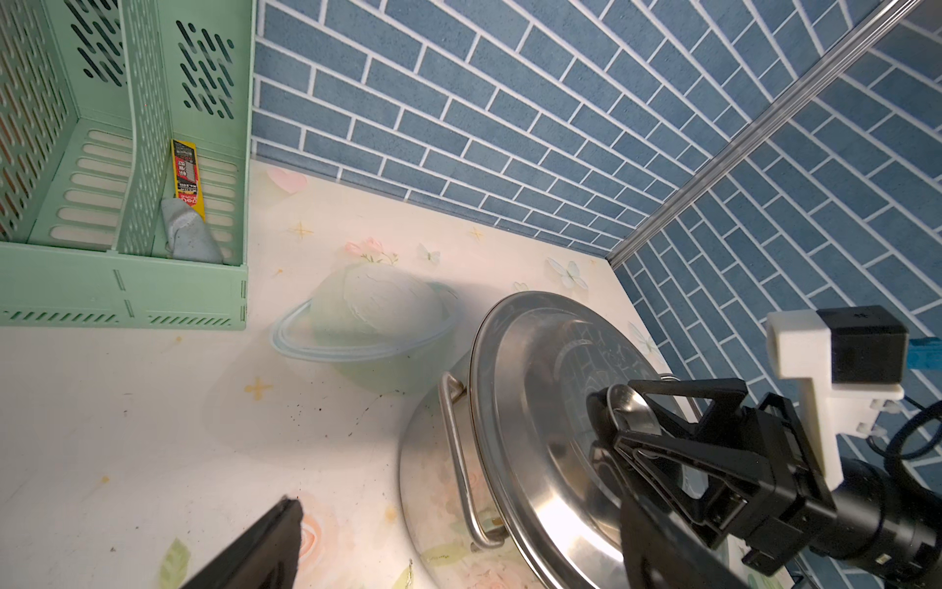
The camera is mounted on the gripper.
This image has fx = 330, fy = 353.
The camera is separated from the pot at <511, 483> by 193 millimetres.
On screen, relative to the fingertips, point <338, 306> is higher.
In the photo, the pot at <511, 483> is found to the right of the gripper.
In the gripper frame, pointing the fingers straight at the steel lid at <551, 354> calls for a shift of 71 millimetres right and 54 millimetres down.
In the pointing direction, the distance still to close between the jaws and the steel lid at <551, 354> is 154 millimetres.
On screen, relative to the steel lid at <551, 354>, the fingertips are lower.
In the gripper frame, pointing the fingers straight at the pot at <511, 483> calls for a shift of 30 millimetres right and 81 millimetres down.
